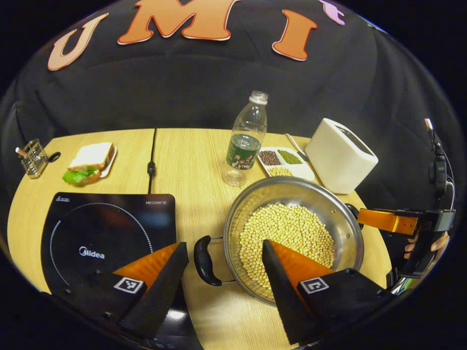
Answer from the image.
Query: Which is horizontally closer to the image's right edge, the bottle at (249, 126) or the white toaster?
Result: The white toaster.
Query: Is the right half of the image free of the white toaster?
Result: No.
